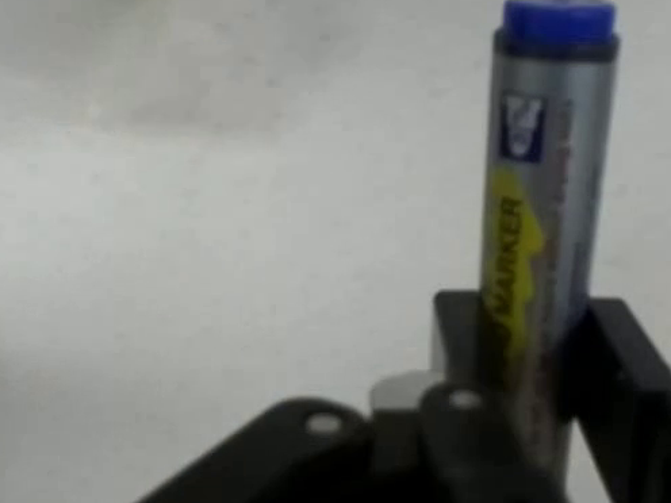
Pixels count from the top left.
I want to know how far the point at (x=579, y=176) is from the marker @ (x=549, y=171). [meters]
~0.005m

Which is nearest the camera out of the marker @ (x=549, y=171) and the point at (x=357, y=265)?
The marker @ (x=549, y=171)

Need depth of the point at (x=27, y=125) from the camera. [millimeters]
~340mm

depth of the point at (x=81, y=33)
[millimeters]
~320mm

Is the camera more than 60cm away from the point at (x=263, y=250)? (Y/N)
N

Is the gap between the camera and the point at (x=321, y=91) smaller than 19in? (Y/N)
Y

